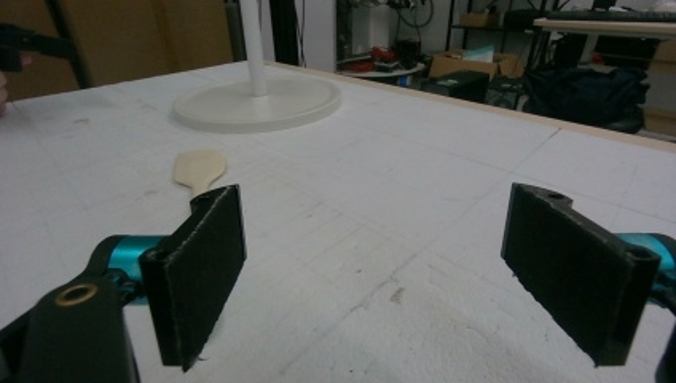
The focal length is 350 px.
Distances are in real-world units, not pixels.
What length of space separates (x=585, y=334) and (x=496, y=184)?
20.5cm

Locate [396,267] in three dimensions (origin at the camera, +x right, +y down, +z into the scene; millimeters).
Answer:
(31, 41, 186)

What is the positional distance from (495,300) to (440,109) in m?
0.296

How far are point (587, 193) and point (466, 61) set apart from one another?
2376mm

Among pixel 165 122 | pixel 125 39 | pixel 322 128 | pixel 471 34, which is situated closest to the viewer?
pixel 322 128

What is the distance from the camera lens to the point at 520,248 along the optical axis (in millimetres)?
88

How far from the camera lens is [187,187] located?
26.8 cm

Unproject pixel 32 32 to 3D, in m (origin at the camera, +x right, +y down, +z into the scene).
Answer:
(-0.359, -0.186, 0.406)

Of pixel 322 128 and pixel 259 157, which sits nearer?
pixel 259 157

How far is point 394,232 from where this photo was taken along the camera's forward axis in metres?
0.212

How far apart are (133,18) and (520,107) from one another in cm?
190.6

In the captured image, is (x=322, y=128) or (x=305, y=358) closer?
(x=305, y=358)

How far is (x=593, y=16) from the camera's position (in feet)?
4.098

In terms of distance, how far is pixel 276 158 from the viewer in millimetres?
308

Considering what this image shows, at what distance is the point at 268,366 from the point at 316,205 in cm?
12.0

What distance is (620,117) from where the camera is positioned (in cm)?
91.4

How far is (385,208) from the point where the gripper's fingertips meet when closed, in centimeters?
12.5

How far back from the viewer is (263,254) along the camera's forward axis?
19.7 centimetres

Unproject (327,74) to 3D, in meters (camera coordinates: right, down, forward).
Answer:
(-0.017, -0.205, 0.609)

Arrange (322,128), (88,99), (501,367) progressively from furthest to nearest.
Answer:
(88,99) → (322,128) → (501,367)

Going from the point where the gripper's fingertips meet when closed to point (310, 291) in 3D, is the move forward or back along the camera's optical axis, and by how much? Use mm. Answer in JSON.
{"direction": "forward", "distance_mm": 60}

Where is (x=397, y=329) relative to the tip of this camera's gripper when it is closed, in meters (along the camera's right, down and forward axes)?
(0.018, 0.054, 0.039)

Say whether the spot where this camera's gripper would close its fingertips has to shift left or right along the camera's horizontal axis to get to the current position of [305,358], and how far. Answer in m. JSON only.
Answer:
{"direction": "left", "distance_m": 0.022}

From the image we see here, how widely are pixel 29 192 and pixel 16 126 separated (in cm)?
21.1

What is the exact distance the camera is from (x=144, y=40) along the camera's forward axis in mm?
1732

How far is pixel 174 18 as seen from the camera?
1.793m

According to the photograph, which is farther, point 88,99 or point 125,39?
point 125,39
